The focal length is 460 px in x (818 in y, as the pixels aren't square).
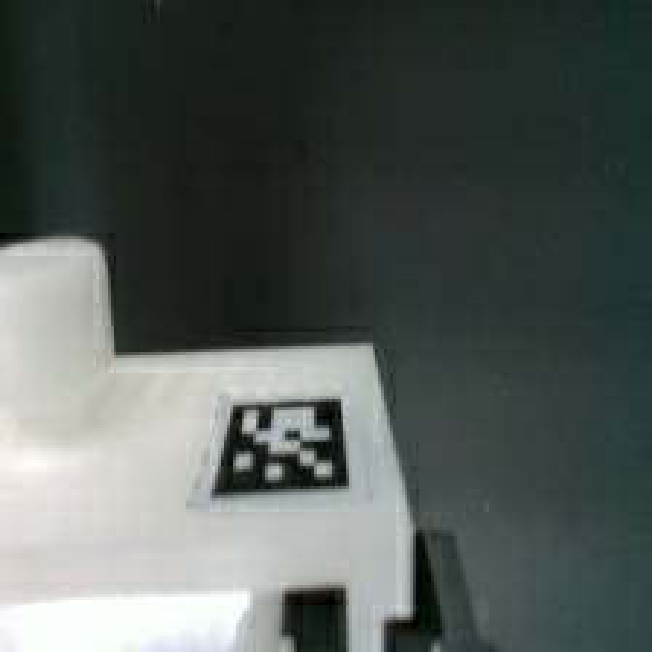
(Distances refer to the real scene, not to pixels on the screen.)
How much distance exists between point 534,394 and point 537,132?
52 millimetres

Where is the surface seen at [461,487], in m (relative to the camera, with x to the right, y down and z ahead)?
(0.048, 0.035, 0.171)

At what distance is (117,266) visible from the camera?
6.00 inches

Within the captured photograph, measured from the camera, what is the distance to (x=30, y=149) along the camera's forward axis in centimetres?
14.6

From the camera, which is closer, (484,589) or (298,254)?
(298,254)

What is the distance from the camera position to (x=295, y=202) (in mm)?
153

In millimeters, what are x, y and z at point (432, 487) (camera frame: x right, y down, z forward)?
(38, 35, 170)

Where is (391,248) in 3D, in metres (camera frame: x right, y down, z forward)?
(0.021, -0.014, 0.157)

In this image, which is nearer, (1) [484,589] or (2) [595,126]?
(2) [595,126]

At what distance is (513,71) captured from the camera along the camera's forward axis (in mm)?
150

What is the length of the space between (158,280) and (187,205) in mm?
18

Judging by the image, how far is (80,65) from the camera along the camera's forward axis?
5.64 inches

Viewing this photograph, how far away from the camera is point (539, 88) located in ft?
0.50

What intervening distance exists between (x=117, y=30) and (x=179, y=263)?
0.144 ft

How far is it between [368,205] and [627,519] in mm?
122

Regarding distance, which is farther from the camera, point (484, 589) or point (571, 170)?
point (484, 589)

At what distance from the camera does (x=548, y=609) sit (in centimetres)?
18.0

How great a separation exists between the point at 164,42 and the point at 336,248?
0.214ft

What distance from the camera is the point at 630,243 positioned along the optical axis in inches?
6.32

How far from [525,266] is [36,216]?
163mm

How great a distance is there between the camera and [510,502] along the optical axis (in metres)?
0.17
